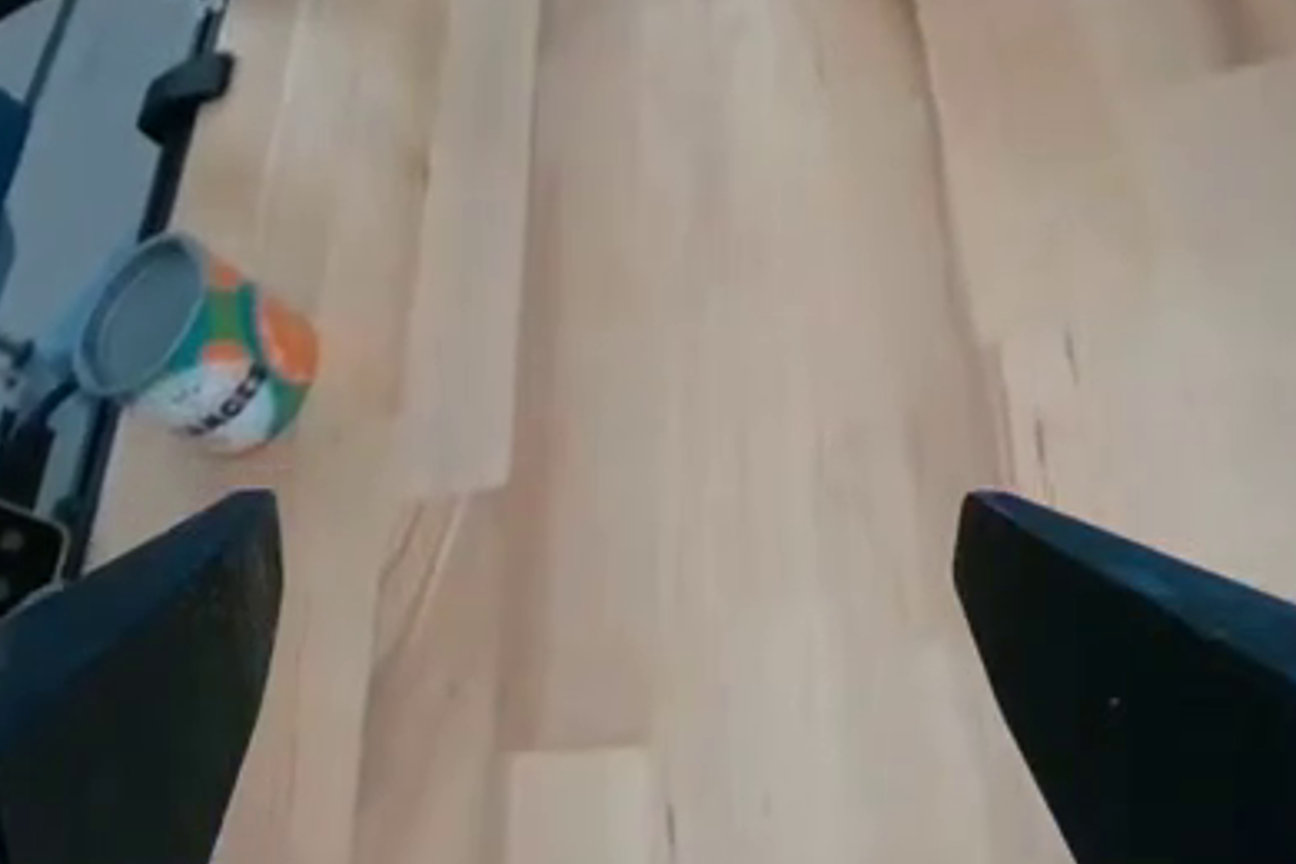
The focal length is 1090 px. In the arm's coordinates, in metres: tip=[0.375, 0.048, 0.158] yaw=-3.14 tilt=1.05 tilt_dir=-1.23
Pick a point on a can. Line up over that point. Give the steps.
Can: at (197, 350)
Where the gripper would land: (968, 820)
Offset right in the picture ~ -0.205 m
Offset up in the picture ~ 0.156 m
Picture right, in the arm's axes = (cos(yaw), sin(yaw)) = (cos(-3.14), sin(-3.14)) = (-1.000, -0.002)
Picture up, in the arm's axes = (-sin(yaw), cos(yaw)) = (0.002, -1.000)
Move = offset right * picture right + offset up * picture up = -0.205 * (-1.000, -0.002) + 0.156 * (0.002, -1.000) = (0.205, -0.156) m
Goal = tip + move = (0.375, 0.048) + (0.205, -0.156) = (0.580, -0.108) m
Distance to move = sqrt(0.205**2 + (-0.156)**2) = 0.258 m
Lined up to begin with (within 0.02 m)? 0.258 >= 0.02, so no
